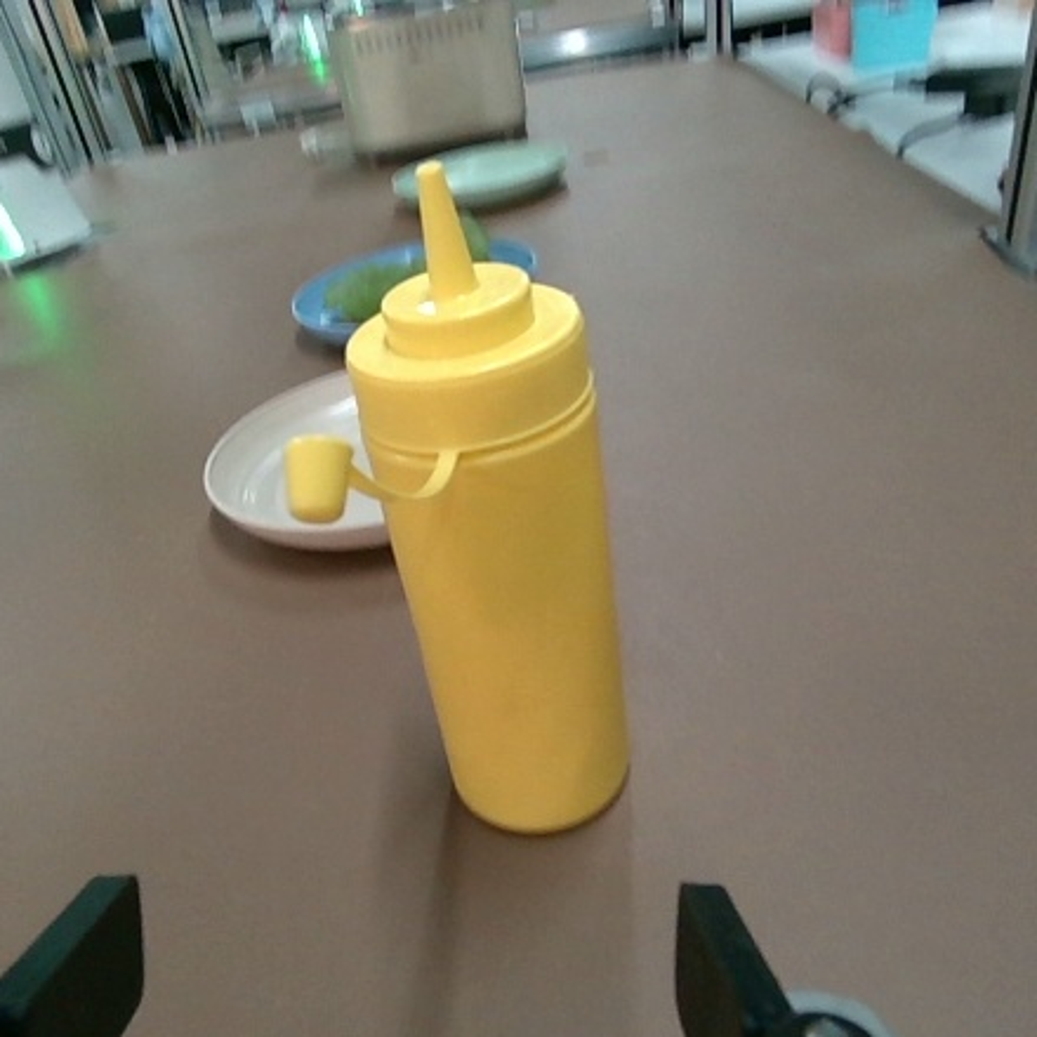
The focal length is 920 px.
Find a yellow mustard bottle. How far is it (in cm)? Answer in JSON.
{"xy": [467, 366], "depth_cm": 20.8}
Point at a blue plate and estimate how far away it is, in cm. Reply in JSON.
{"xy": [312, 312], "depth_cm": 71.6}
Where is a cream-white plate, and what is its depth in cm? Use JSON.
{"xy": [243, 470], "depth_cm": 52.5}
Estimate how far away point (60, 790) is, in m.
0.353
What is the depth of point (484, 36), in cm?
117.8
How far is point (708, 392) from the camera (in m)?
0.539
